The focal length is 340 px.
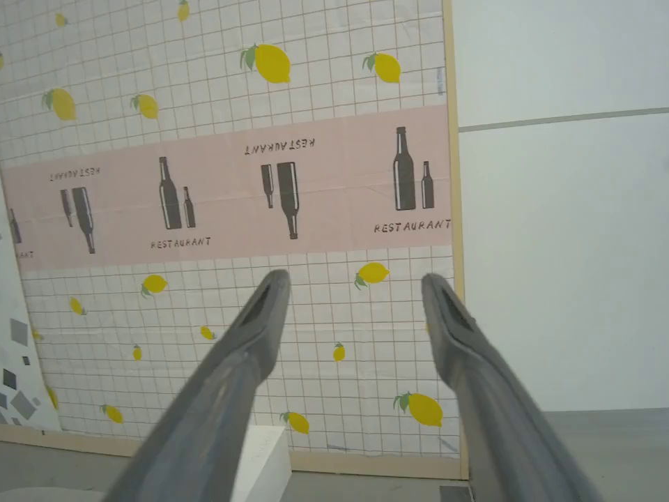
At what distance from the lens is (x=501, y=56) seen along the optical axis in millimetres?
831

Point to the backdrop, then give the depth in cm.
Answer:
(225, 210), 88.2 cm

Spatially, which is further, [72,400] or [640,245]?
[72,400]

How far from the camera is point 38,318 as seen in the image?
1.07 m

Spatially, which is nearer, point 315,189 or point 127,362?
point 315,189

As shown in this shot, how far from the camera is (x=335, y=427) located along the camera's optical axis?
2.981 ft

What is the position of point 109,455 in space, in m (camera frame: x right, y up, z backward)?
(-0.734, -0.669, -1.118)

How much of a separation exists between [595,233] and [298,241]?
2.490 feet

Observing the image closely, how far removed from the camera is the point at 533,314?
0.92 metres

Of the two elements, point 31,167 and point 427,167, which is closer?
point 427,167

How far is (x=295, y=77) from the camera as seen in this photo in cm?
79.9

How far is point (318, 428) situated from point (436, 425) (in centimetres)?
30.9

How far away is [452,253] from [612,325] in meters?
0.52

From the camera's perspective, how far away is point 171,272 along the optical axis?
0.94m

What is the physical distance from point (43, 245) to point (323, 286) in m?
0.85

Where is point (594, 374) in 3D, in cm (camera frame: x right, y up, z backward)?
(71.5, -33.8, -90.9)

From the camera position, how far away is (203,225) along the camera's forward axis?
899 mm

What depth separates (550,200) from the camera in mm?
867
